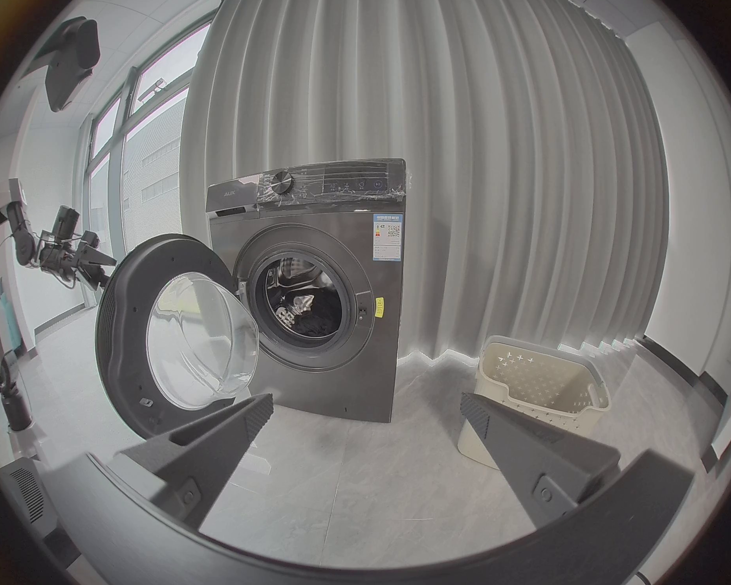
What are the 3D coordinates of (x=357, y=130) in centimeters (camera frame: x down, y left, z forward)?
(-69.8, 3.6, 73.8)

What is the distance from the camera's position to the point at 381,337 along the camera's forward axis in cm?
54.7

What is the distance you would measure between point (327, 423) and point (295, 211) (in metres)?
0.721

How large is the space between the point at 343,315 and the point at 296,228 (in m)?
0.259

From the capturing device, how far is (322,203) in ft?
1.483

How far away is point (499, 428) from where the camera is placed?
7.0 cm

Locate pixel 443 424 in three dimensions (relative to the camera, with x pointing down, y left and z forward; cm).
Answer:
(49.8, -29.2, 65.8)

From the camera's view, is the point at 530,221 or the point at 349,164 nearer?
the point at 349,164

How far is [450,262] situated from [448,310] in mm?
248

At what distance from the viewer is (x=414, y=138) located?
28.13 inches

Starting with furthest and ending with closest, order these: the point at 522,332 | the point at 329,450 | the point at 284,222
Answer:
the point at 522,332 > the point at 329,450 > the point at 284,222

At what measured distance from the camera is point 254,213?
484mm

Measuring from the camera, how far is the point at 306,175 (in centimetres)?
43.9

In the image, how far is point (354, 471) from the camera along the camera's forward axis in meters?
0.501

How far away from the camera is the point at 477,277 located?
90.2 cm

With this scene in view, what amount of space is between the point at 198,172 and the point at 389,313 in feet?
4.251

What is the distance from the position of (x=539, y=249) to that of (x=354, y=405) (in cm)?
107.3

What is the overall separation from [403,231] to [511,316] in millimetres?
851

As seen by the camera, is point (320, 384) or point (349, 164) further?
point (320, 384)

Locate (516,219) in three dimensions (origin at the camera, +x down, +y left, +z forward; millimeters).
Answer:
(-336, -693, 776)

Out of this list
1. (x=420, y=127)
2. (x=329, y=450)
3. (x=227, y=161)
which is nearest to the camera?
(x=329, y=450)

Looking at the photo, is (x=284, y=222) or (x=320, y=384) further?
(x=320, y=384)

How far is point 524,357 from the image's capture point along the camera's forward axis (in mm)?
552
